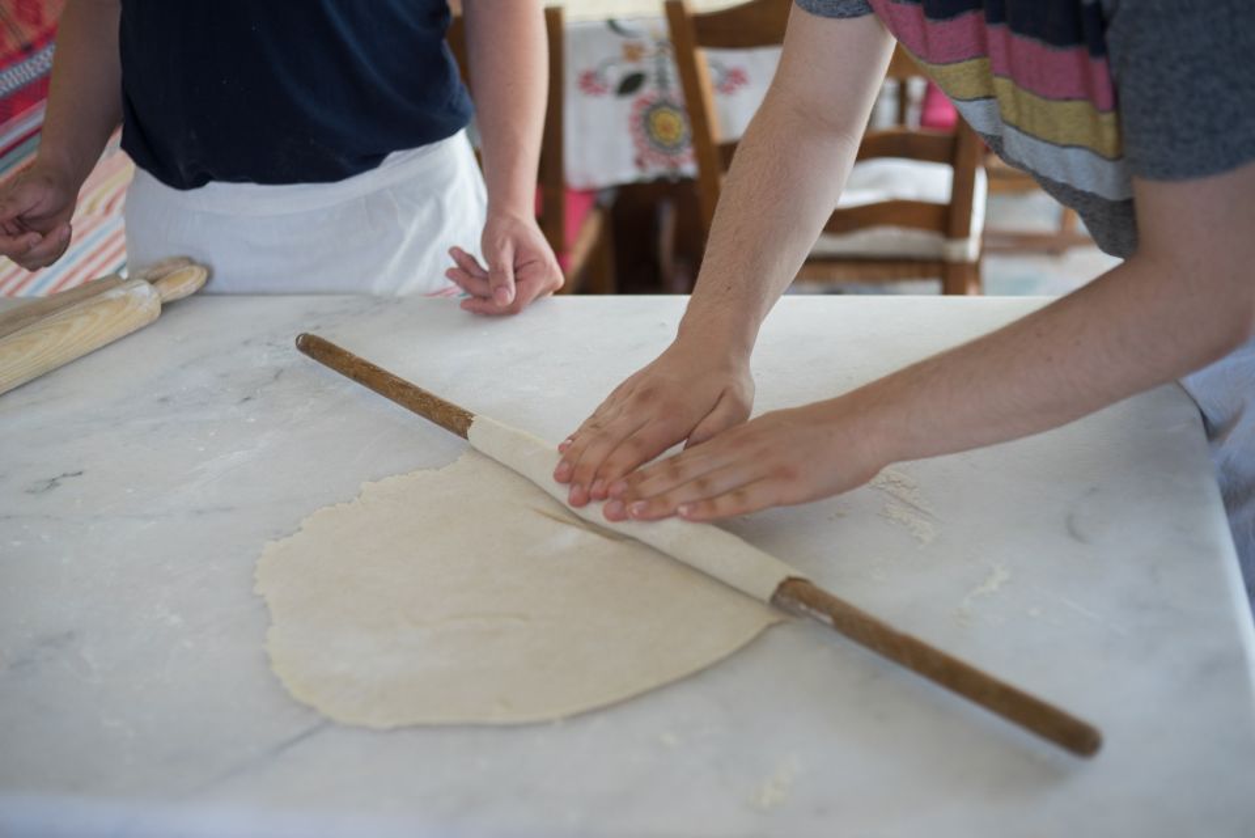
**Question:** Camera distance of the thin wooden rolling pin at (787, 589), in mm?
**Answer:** roughly 1163 mm

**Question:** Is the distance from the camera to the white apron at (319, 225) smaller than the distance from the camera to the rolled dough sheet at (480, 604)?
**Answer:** no

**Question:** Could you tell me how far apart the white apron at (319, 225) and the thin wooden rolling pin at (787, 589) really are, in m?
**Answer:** roughly 0.784 m

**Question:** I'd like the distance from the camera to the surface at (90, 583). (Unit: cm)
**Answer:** roughly 126.7 cm

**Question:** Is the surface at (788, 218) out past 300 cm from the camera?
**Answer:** no

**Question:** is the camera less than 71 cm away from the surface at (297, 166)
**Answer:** no

